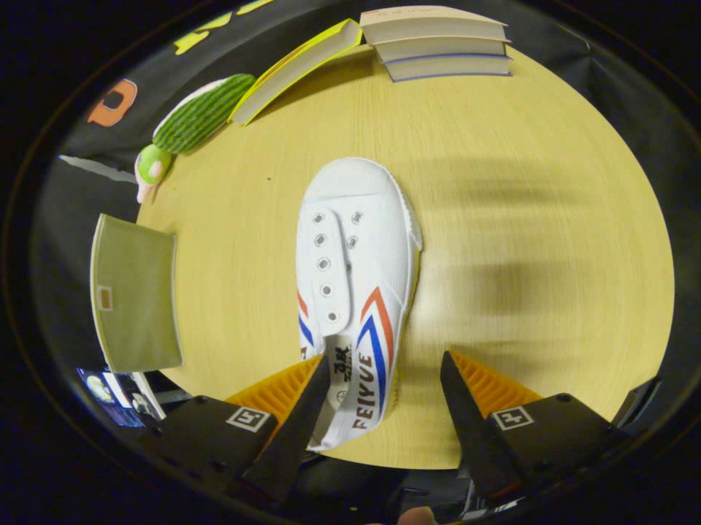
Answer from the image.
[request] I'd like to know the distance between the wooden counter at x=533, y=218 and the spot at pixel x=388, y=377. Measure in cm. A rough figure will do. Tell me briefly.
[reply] 18 centimetres or so.
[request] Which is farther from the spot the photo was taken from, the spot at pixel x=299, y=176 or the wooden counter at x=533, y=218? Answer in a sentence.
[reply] The more distant is the spot at pixel x=299, y=176.
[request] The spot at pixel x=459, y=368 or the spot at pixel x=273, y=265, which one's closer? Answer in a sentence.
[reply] It's the spot at pixel x=459, y=368.
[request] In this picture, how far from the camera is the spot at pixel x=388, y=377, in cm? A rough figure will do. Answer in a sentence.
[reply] The spot at pixel x=388, y=377 sits about 13 centimetres away.
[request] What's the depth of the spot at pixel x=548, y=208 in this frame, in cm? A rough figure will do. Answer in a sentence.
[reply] The camera is 14 centimetres from the spot at pixel x=548, y=208.
